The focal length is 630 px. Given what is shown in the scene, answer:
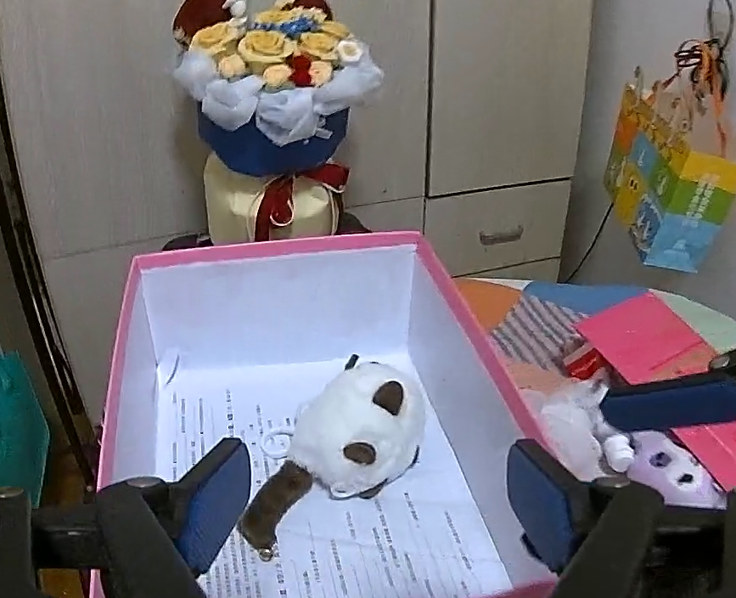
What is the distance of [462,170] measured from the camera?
1168mm

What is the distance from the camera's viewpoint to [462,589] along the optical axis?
324mm

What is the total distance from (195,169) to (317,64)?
1.151ft

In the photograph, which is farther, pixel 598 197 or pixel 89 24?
pixel 598 197

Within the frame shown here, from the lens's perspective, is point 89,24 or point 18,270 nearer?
point 18,270

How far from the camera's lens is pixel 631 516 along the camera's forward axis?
0.290 feet

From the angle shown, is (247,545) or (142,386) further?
(142,386)

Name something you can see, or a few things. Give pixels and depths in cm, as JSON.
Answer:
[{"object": "white plush toy", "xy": [360, 429], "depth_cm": 35.2}, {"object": "purple plush", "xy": [675, 472], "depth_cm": 35.6}, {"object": "pink box", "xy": [279, 252], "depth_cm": 43.4}, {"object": "flower bouquet", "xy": [279, 118], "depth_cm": 70.8}]

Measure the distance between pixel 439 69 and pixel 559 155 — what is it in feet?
1.10

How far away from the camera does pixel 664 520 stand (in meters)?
0.09

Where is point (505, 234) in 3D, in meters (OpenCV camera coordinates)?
(0.283, -0.134, 1.283)

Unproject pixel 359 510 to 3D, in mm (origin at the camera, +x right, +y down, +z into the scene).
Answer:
(-5, 129, 373)

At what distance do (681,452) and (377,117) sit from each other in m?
0.82

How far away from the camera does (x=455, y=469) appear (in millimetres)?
400

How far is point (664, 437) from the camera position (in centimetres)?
38.7

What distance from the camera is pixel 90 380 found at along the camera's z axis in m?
1.11

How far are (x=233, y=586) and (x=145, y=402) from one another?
0.13 m

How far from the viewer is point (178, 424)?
42.8 cm
